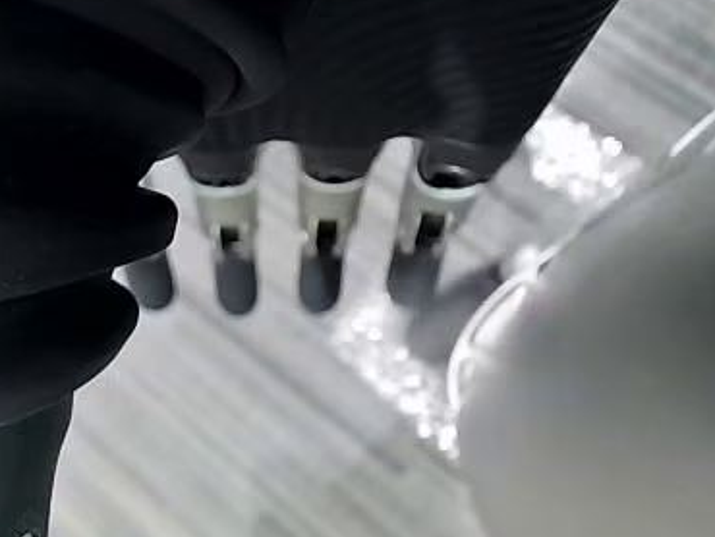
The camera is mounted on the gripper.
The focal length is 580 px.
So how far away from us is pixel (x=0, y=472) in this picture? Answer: It's roughly 0.058 m from the lens.
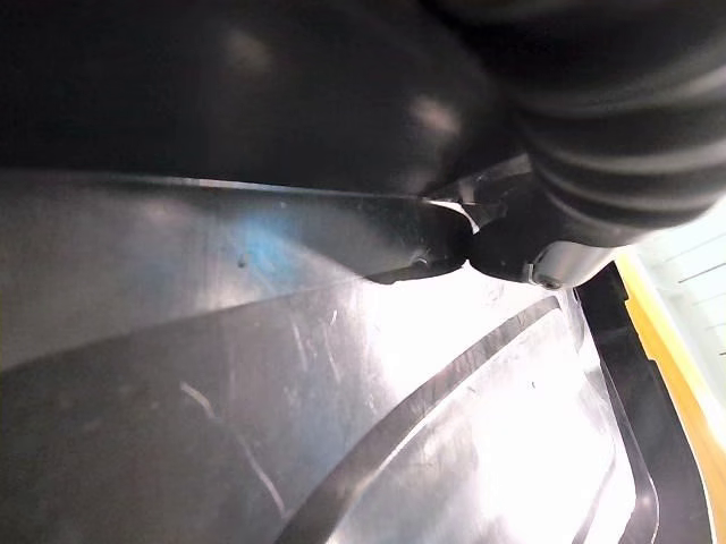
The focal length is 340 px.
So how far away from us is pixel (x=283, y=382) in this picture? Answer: It's roughly 0.070 m from the lens.
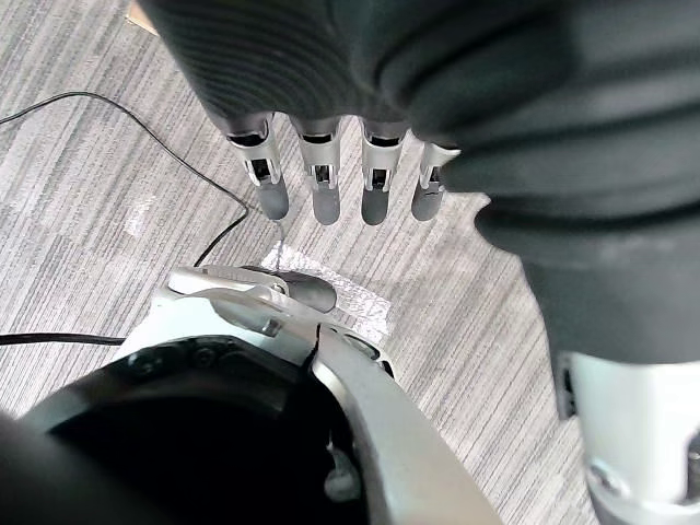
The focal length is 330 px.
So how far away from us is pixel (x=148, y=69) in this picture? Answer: It's roughly 0.551 m from the lens.
